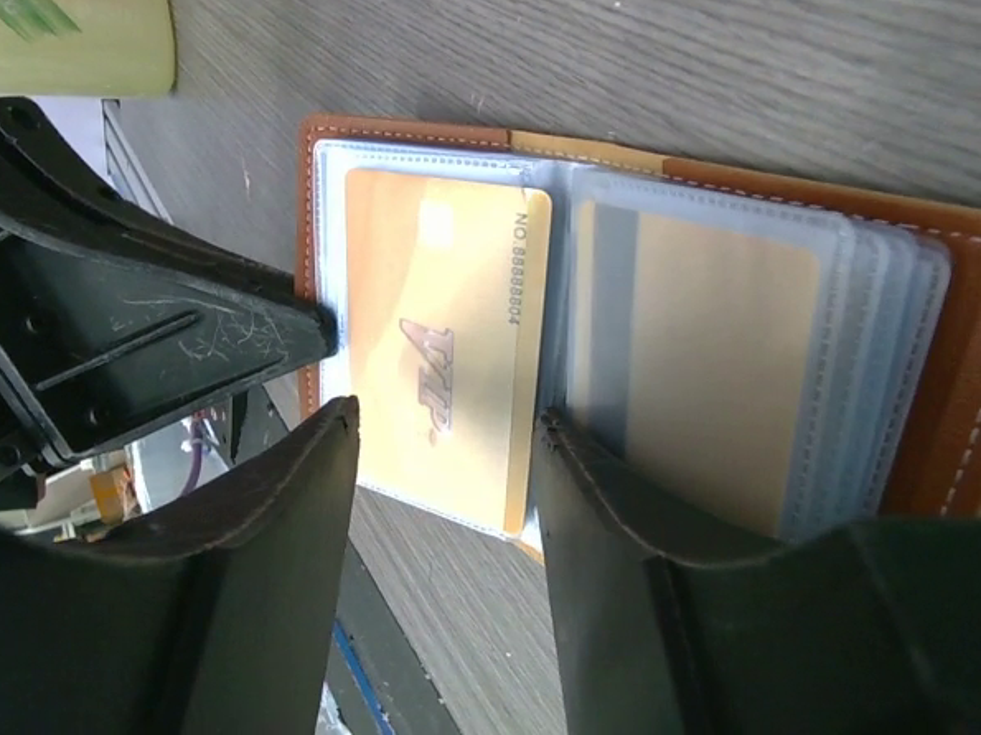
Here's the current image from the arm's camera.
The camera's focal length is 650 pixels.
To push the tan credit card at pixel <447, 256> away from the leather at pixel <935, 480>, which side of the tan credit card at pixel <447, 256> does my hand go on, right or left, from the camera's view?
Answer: right
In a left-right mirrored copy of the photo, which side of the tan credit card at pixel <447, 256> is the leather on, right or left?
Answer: left
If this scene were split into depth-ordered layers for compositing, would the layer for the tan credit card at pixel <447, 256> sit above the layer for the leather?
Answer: no
